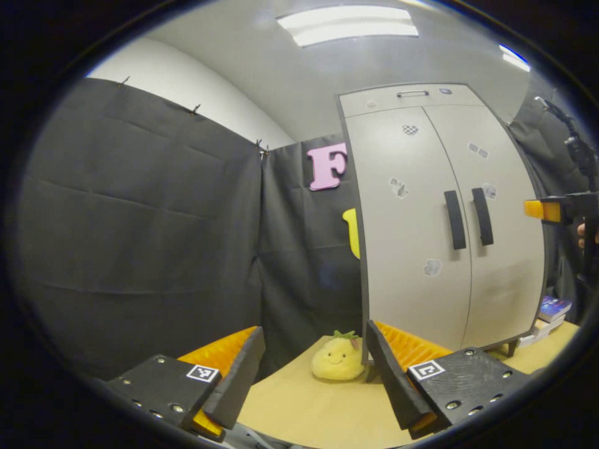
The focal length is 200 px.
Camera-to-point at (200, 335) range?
Around 69.6 centimeters.

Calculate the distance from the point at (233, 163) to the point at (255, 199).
Around 30.5 centimeters.

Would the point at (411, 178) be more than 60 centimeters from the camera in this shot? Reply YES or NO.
NO.

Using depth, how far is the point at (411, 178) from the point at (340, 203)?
Around 67.6 centimeters.

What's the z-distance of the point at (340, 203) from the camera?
Around 110.2 centimeters.

